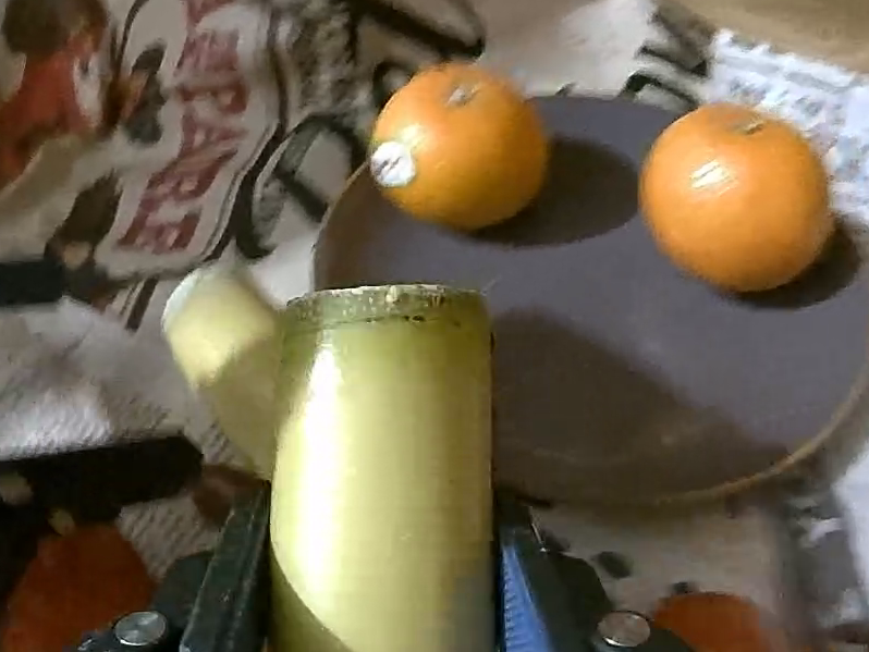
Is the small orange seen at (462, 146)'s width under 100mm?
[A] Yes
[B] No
A
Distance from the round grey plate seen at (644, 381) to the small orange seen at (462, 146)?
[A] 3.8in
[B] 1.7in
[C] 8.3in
A
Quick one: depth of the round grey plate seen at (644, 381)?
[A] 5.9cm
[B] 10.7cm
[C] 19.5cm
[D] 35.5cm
C
